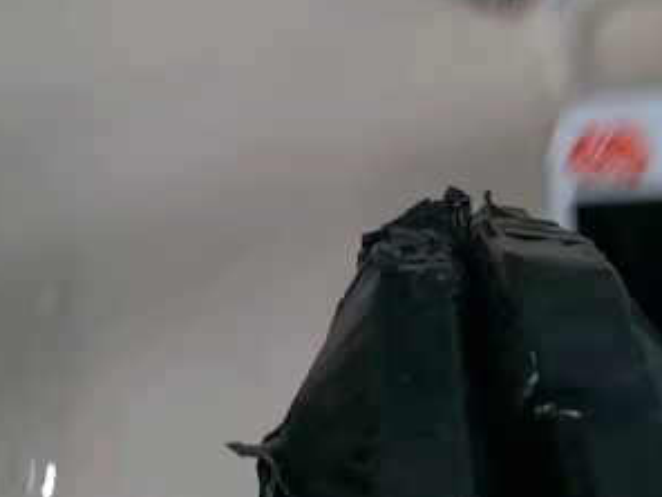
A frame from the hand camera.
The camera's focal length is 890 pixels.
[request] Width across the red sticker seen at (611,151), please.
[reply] 1.4 cm
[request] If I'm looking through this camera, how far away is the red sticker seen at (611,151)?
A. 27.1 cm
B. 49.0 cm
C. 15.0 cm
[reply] C
